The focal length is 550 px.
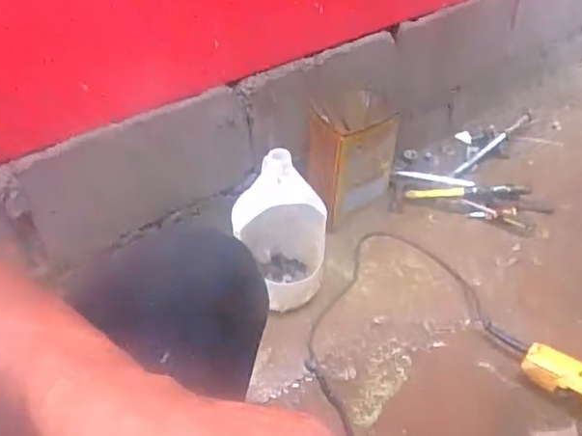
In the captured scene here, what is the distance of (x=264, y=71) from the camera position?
1.030m

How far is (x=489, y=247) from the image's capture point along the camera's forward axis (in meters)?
1.119

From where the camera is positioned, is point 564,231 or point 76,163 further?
point 564,231

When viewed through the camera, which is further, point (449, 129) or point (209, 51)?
point (449, 129)

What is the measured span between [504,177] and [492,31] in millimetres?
344

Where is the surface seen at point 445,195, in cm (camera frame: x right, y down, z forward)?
(34.2, -5.0, 120.9)

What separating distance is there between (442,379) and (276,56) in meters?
0.651

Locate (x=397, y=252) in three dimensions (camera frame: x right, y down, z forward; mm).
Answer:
(217, 70, 1116)

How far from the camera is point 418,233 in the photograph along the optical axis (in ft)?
3.902

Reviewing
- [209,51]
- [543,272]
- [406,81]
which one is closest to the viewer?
[209,51]

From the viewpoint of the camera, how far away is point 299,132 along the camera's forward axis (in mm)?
1043

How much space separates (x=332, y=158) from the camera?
1052mm

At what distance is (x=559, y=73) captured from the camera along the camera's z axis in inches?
64.80

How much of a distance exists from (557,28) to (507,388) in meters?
1.142

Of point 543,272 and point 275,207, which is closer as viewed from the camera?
point 275,207

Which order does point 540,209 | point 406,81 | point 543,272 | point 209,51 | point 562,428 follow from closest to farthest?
1. point 562,428
2. point 209,51
3. point 543,272
4. point 540,209
5. point 406,81

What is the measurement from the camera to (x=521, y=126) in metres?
1.412

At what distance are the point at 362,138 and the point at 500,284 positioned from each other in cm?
38.1

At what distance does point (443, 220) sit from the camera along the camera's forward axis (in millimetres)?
1194

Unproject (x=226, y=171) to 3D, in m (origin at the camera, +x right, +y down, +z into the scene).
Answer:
(-0.121, -0.088, 1.029)

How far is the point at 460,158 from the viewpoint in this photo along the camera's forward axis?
1360 millimetres

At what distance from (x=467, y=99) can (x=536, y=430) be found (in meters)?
0.925

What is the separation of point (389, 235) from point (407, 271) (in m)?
0.104
